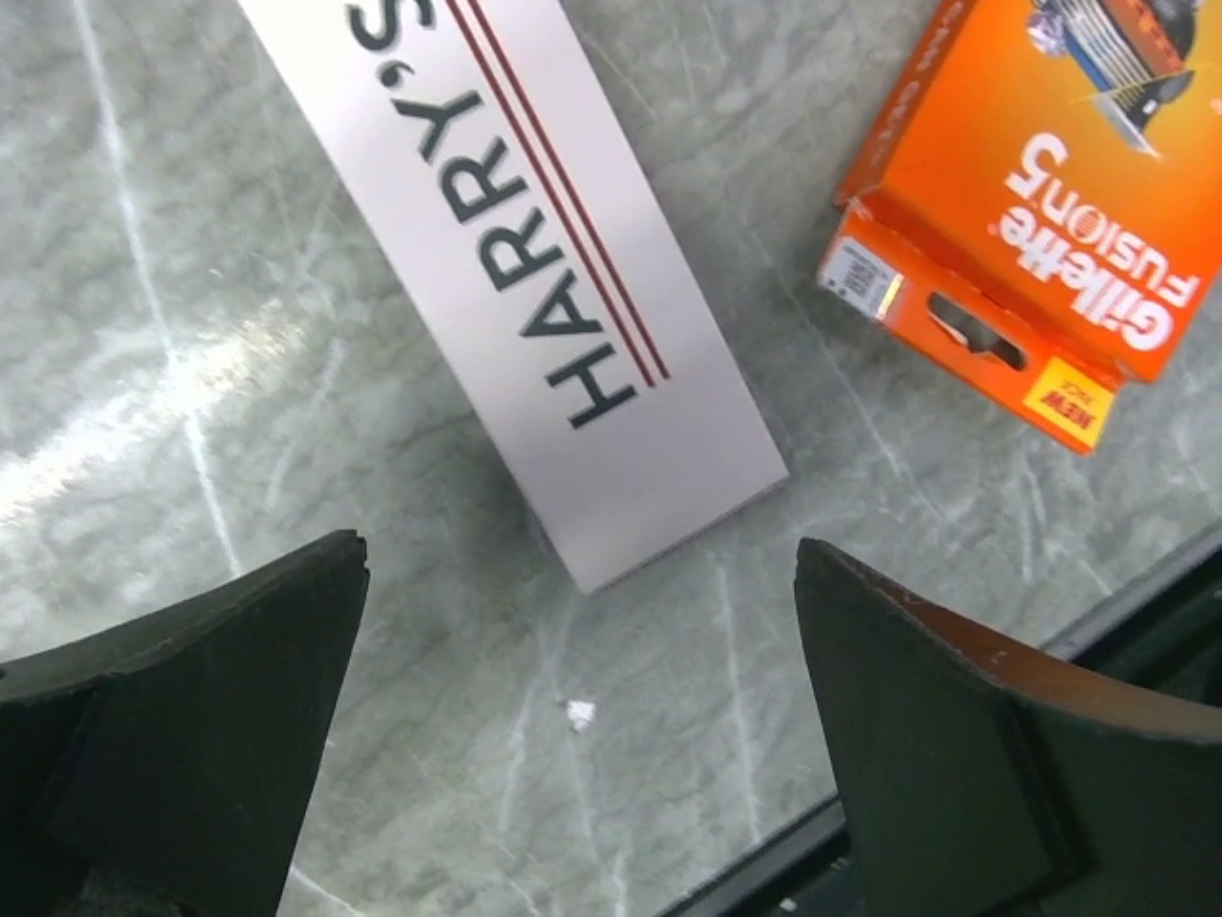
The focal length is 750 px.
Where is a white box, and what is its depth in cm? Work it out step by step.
Position in the image: (516, 268)
Opposite edges: (413, 299), (638, 169)
Span in pixels = √((638 − 413)² + (299 − 169)²) = 260 px
True span ≈ 5.4 cm
Depth = focal length × true span ÷ span in pixels = 750 × 5.4 ÷ 260 = 15.6 cm
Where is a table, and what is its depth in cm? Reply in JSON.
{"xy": [449, 631], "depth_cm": 20.3}
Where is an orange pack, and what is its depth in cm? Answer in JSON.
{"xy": [1041, 213], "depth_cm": 18.9}
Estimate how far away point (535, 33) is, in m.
0.15
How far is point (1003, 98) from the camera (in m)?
0.18
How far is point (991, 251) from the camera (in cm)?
18.7
